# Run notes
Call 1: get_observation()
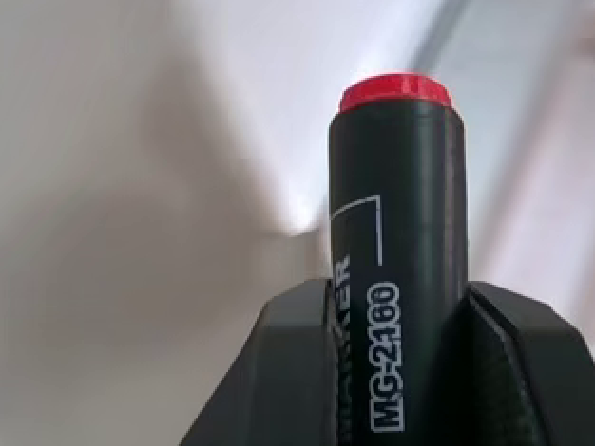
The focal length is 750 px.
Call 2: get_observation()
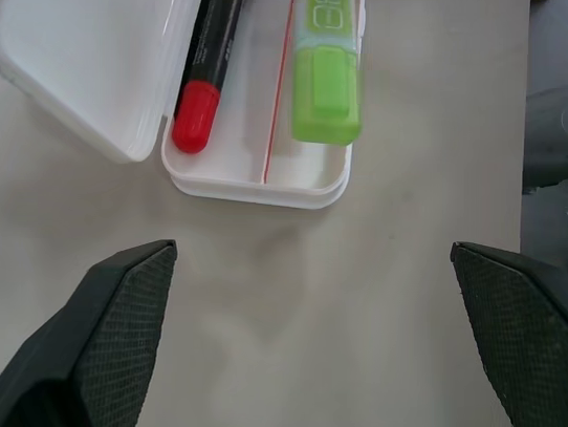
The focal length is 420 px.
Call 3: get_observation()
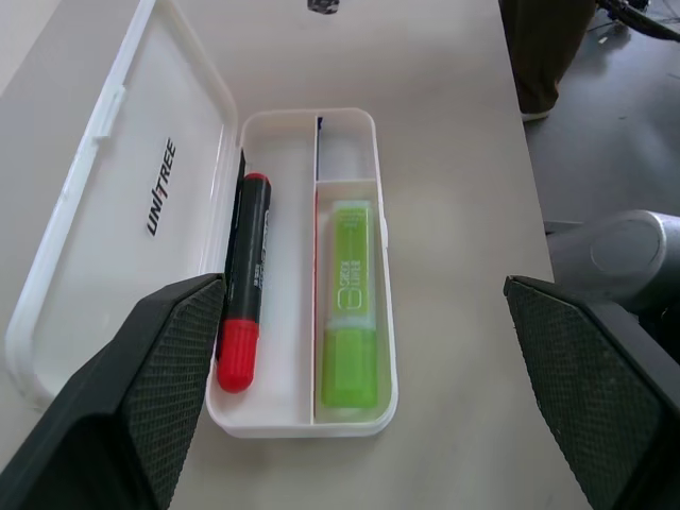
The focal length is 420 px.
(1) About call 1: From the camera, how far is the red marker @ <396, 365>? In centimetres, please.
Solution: 8.5 centimetres.
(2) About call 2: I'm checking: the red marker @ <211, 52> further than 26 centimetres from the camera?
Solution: No.
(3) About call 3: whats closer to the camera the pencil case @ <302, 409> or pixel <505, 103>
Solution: The pencil case @ <302, 409>.
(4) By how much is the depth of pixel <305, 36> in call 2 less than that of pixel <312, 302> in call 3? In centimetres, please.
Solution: 7.1 centimetres.
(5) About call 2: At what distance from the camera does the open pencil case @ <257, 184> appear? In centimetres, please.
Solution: 18.4 centimetres.
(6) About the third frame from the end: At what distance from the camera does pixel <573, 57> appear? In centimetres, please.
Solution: 25.1 centimetres.
